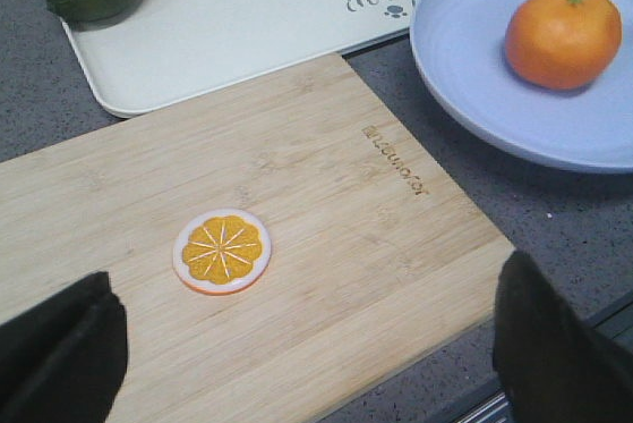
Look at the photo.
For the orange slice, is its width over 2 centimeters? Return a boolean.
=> true
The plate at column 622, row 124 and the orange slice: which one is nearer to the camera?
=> Pretty sure it's the orange slice.
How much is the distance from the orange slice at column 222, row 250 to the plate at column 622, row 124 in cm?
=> Looks like 29.7 centimeters.
